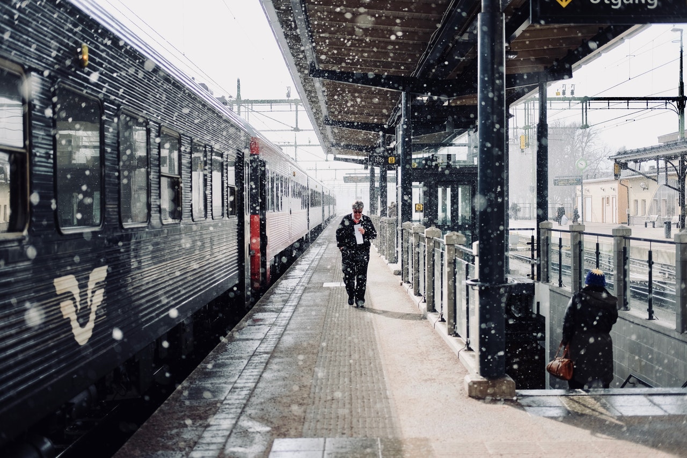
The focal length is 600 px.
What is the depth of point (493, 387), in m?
4.648
